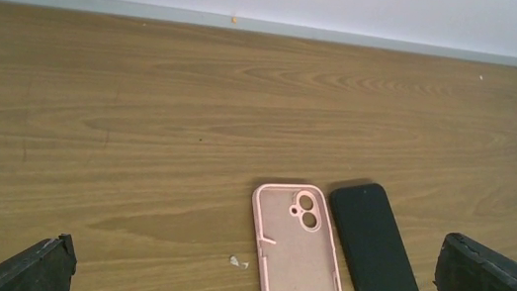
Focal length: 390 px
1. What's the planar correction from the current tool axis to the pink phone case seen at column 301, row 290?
Right: 0.045 m; down: 0.213 m.
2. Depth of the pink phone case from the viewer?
0.346 m.
